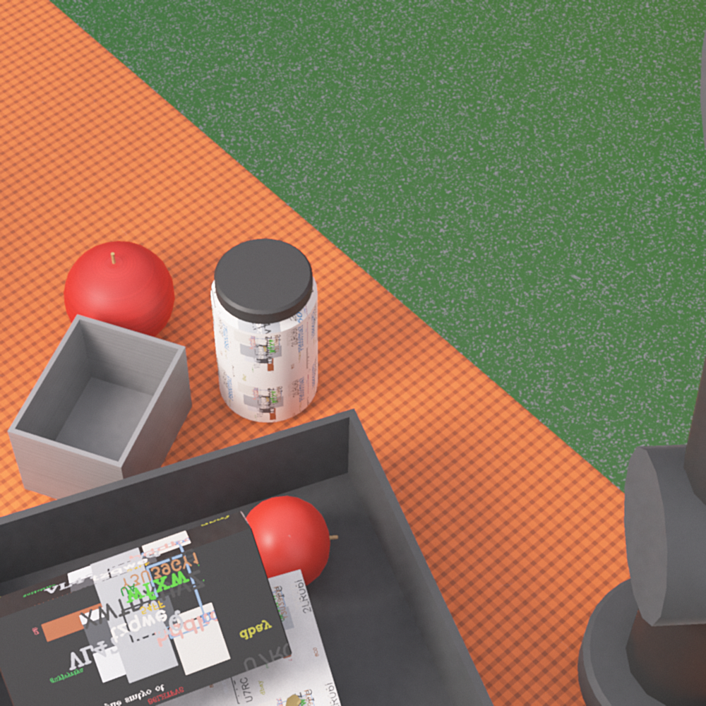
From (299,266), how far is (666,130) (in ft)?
5.327

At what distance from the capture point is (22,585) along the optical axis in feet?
3.473

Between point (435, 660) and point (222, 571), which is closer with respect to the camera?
point (222, 571)

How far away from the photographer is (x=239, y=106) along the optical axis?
257.6 centimetres

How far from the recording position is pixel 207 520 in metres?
1.092

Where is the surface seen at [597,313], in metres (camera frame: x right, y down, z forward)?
(0.371, -0.059, 2.319)

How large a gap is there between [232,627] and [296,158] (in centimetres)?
165.0

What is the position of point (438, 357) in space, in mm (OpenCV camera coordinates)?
(66, 4, 1187)

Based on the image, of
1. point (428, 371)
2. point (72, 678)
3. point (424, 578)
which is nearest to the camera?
point (72, 678)

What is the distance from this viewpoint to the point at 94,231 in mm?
1259

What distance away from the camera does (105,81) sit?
1.366 meters

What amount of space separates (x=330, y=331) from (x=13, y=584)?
31.5 cm

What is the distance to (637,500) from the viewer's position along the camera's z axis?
0.880 metres

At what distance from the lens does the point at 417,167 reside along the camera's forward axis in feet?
8.191

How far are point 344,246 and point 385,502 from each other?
1.390m

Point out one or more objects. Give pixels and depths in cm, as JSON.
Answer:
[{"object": "bin", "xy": [101, 409], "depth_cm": 114.8}]

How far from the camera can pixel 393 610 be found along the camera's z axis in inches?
41.41

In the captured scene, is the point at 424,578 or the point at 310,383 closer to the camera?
the point at 424,578
